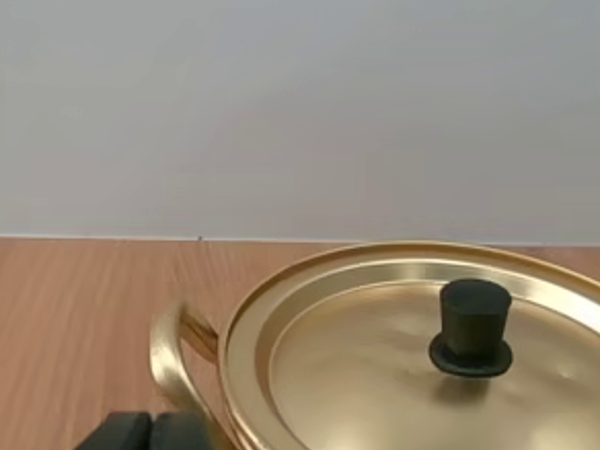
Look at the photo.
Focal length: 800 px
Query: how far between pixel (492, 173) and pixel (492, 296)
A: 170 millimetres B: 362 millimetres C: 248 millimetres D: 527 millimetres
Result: C
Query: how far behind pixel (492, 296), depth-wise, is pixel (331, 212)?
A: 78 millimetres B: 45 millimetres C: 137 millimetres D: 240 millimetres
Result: D
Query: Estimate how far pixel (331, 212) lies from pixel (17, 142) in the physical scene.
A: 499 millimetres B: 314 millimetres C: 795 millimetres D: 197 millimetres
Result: D
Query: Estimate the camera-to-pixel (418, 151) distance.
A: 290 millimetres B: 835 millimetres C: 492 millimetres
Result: C
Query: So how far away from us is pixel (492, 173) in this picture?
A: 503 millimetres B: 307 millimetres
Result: A
